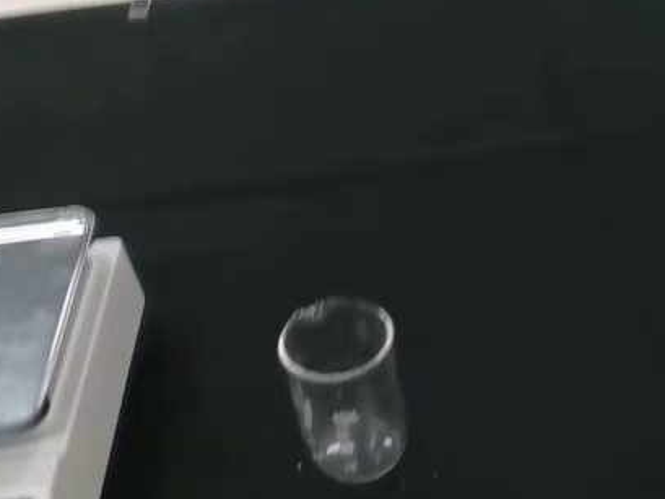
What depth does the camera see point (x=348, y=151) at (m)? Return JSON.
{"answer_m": 0.697}
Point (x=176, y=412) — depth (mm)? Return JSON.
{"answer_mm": 532}
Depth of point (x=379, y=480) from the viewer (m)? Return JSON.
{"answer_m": 0.478}
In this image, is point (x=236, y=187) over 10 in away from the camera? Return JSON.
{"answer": true}
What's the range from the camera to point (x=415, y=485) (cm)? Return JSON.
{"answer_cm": 47.2}
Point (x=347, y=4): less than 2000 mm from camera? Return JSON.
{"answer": true}
